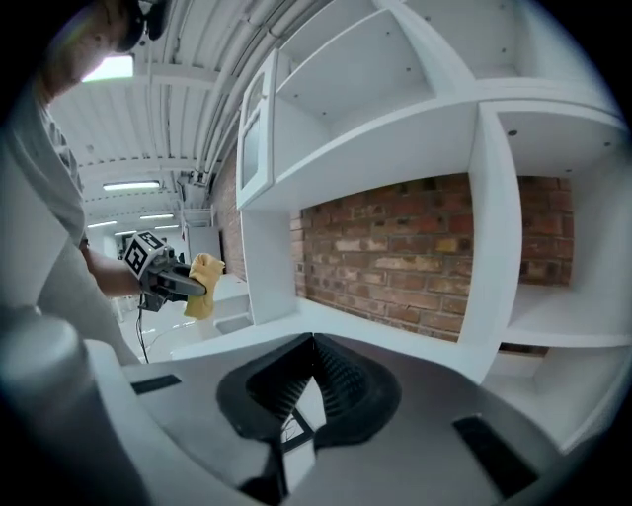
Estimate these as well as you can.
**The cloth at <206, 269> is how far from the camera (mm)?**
approximately 260 mm

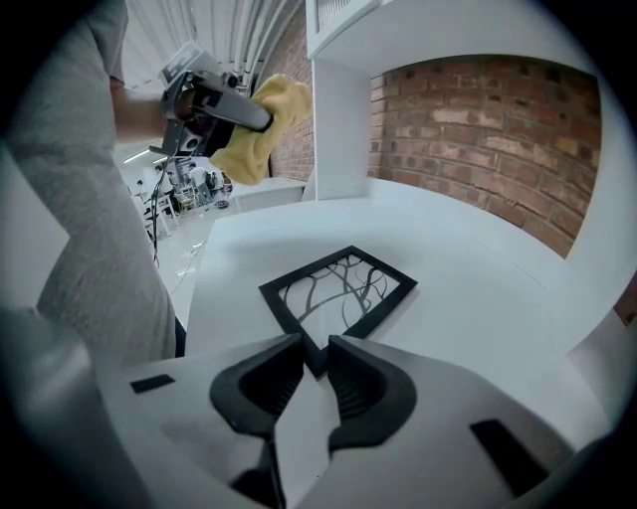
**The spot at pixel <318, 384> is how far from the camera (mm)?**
approximately 95 mm

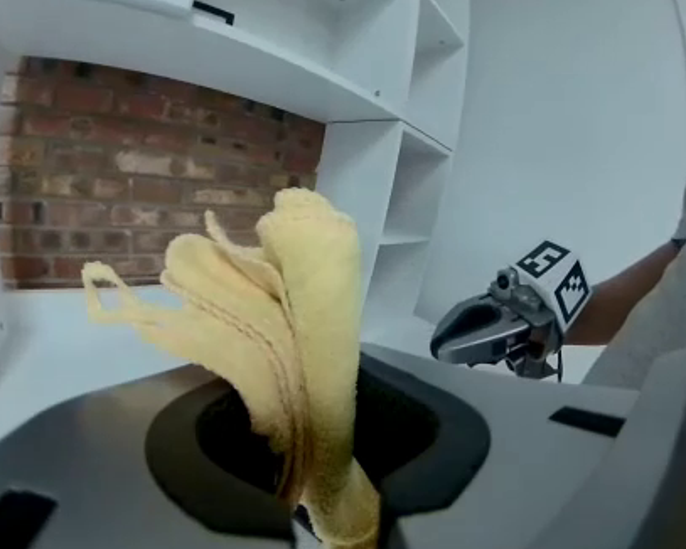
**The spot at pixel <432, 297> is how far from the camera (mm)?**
approximately 1064 mm

